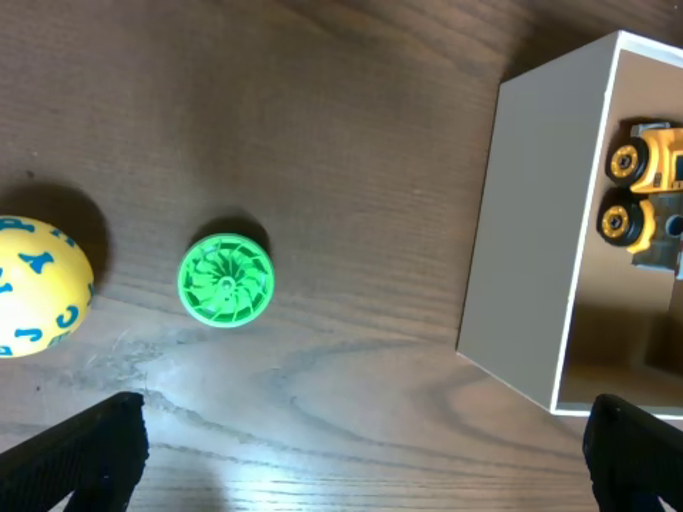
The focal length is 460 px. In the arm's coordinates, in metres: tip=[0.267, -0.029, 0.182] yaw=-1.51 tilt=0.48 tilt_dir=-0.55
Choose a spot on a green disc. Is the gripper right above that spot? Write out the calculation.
Green disc: pixel (226, 279)
Going straight down, the gripper lands at: (269, 296)
Gap right in the picture ≈ -0.022 m
Gap up in the picture ≈ 0.009 m
Picture right, in the arm's axes = (cos(yaw), sin(yaw)) = (cos(-1.51), sin(-1.51)) = (0.061, -0.998)
Picture up, in the arm's axes = (-sin(yaw), cos(yaw)) = (0.998, 0.061)
Move = gap right × picture right + gap up × picture up = -0.022 × (0.061, -0.998) + 0.009 × (0.998, 0.061) = (0.008, 0.023) m
New position = tip + move = (0.267, -0.029) + (0.008, 0.023) = (0.275, -0.006) m
Distance to move = √(0.008² + 0.023²) = 0.024 m
Lined up (within 0.02 m)? 0.024 ≥ 0.02, so no
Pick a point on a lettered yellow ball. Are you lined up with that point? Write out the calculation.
Lettered yellow ball: pixel (4, 285)
Going straight down, the gripper lands at: (269, 296)
Gap right in the picture ≈ -0.112 m
Gap up in the picture ≈ 0.014 m
Picture right, in the arm's axes = (cos(yaw), sin(yaw)) = (cos(-1.51), sin(-1.51)) = (0.061, -0.998)
Picture up, in the arm's axes = (-sin(yaw), cos(yaw)) = (0.998, 0.061)
Move = gap right × picture right + gap up × picture up = -0.112 × (0.061, -0.998) + 0.014 × (0.998, 0.061) = (0.007, 0.113) m
New position = tip + move = (0.267, -0.029) + (0.007, 0.113) = (0.274, 0.084) m
Distance to move = √(0.007² + 0.113²) = 0.113 m
Lined up (within 0.02 m)? 0.113 ≥ 0.02, so no
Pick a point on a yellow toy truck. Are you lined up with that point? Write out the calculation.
Yellow toy truck: pixel (678, 199)
Going straight down, the gripper lands at: (269, 296)
Gap right in the picture ≈ 0.255 m
Gap up in the picture ≈ 0.059 m
Picture right, in the arm's axes = (cos(yaw), sin(yaw)) = (cos(-1.51), sin(-1.51)) = (0.061, -0.998)
Picture up, in the arm's axes = (-sin(yaw), cos(yaw)) = (0.998, 0.061)
Move = gap right × picture right + gap up × picture up = 0.255 × (0.061, -0.998) + 0.059 × (0.998, 0.061) = (0.074, -0.251) m
New position = tip + move = (0.267, -0.029) + (0.074, -0.251) = (0.341, -0.280) m
Distance to move = √(0.074² + (-0.251)²) = 0.262 m
Lined up (within 0.02 m)? 0.262 ≥ 0.02, so no
